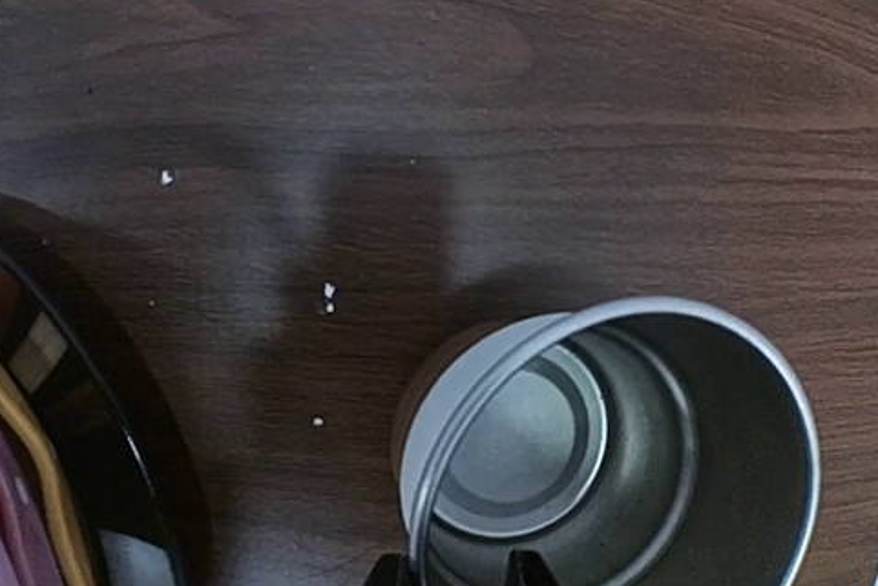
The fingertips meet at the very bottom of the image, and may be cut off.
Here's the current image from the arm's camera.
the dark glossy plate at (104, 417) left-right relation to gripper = left
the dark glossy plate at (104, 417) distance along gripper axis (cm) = 4
